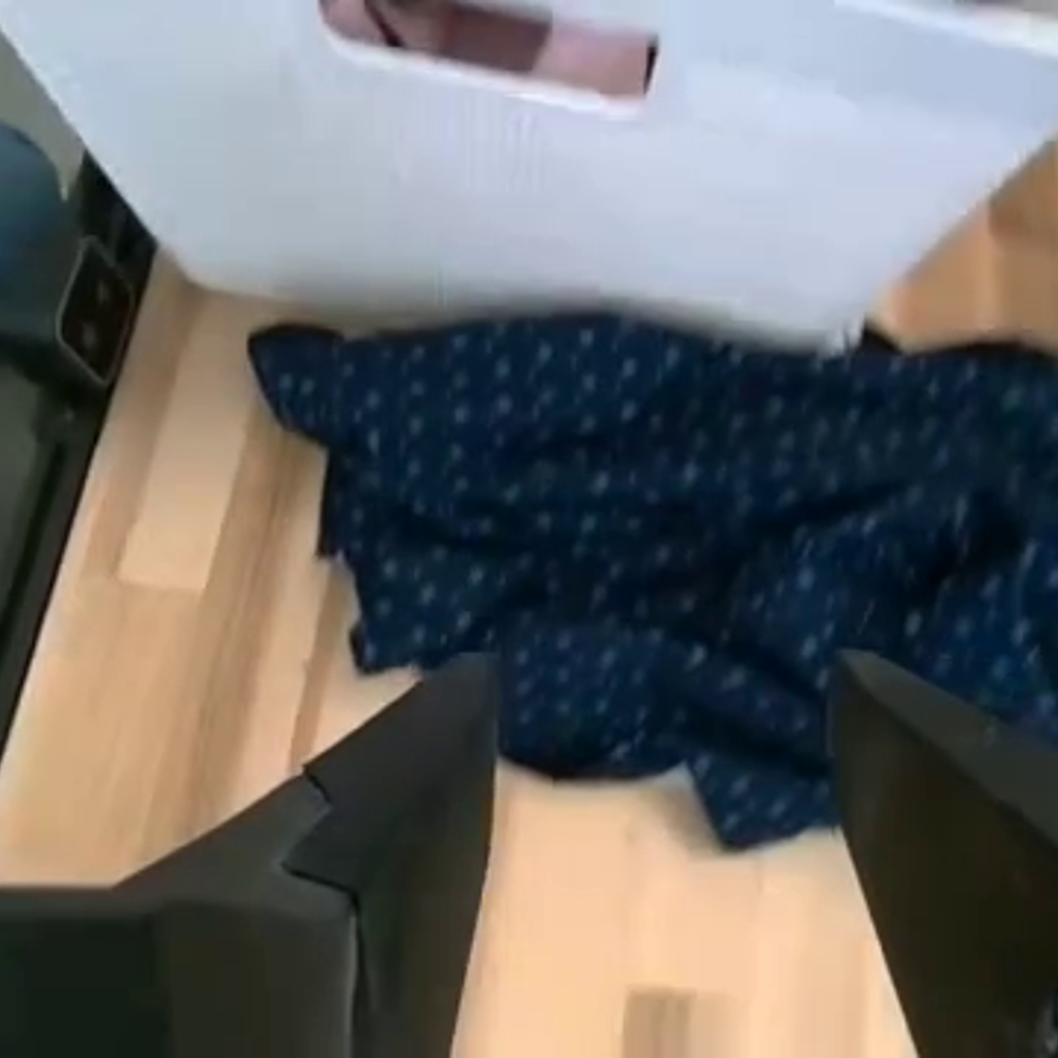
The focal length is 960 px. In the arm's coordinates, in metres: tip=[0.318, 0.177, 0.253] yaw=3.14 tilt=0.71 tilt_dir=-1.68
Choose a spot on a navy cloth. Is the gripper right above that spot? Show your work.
Navy cloth: pixel (653, 509)
Going straight down, the gripper lands at: (533, 824)
Gap right in the image ≈ 0.039 m
Gap up in the image ≈ 0.103 m
Image right, in the arm's axes = (cos(yaw), sin(yaw)) = (cos(3.14), sin(3.14)) = (-1.000, 0.002)
Image up, in the arm's axes = (-sin(yaw), cos(yaw)) = (-0.002, -1.000)
Move = gap right * image right + gap up * image up = 0.039 * (-1.000, 0.002) + 0.103 * (-0.002, -1.000) = (-0.039, -0.103) m
New position = tip + move = (0.318, 0.177) + (-0.039, -0.103) = (0.279, 0.074) m
Length of the move = sqrt((-0.039)^2 + (-0.103)^2) = 0.110 m
Lined up (within 0.02 m)? 0.110 >= 0.02, so no
